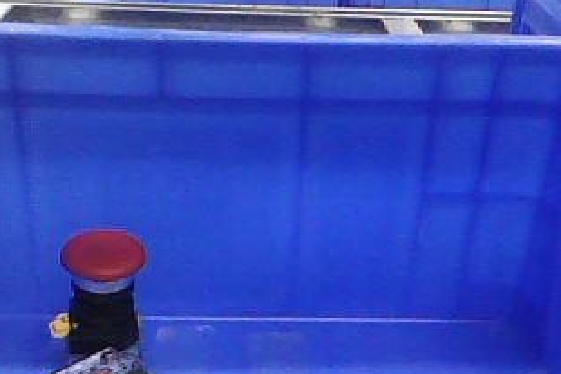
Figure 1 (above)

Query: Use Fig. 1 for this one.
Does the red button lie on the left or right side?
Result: left
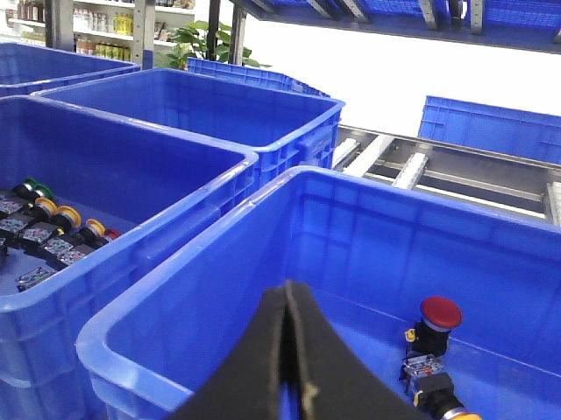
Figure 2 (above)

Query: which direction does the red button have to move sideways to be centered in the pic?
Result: left
